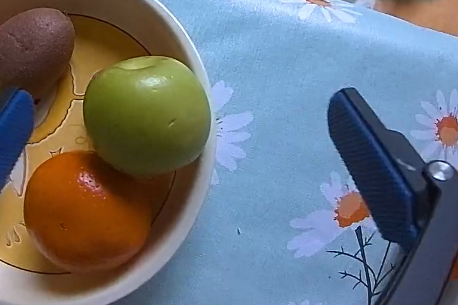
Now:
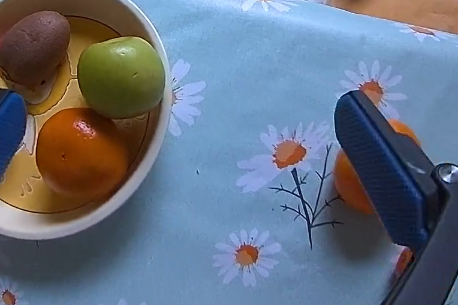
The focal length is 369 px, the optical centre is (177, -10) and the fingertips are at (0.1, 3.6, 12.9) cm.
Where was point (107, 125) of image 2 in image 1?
[123, 183]
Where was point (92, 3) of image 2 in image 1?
[105, 0]
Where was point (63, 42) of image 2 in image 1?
[65, 51]
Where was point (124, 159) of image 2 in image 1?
[146, 225]
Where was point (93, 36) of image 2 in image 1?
[106, 44]
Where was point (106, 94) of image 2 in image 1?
[125, 144]
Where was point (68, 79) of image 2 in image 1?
[70, 100]
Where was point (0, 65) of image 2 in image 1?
out of view
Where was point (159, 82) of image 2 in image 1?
[203, 128]
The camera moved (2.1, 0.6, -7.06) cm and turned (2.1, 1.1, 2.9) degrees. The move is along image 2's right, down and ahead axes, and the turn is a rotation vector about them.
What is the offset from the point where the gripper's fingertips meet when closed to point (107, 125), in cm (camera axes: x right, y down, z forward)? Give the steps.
In image 1: (123, 183)
Lens distortion: too large to triangulate
Estimated depth ≈ 20.4 cm
Right of the camera ≈ -4.1 cm
Down from the camera ≈ 7.9 cm
From the fingertips = (right, down, depth) − fingertips = (-4.1, 7.9, 20.4) − (0.1, 3.6, 12.9) = (-4.2, 4.3, 7.5) cm
Between the fingers? no
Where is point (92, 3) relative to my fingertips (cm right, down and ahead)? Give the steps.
In image 1: (105, 0)
Lens distortion: small
Without the rotation = (105, 0) rotated by (-2.1, -1.1, -2.9) degrees = (98, 17)
Shift in y = 17 − 3 = 14 px
Pixels from centre = 17 − (-10) = 27 px
Depth = (focal length × move down − pixels from centre × move ahead) ÷ shift = (369 × 0.6 − 27 × (-7.06)) ÷ 14 = (221.4 − (-190.62)) ÷ 14 = 412.02 ÷ 14 = 29.4 cm
Right of the camera = (x − centre x) × depth ÷ focal length = (92 − 177) × 29.4 ÷ 369 = -6.8 cm
Down from the camera = (y − centre y) × depth ÷ focal length = (3 − (-10)) × 29.4 ÷ 369 = 1.0 cm
From the fingertips = (right, down, depth) − fingertips = (-6.8, 1.0, 29.4) − (0.1, 3.6, 12.9) = (-6.9, -2.6, 16.5) cm
Between the fingers? no
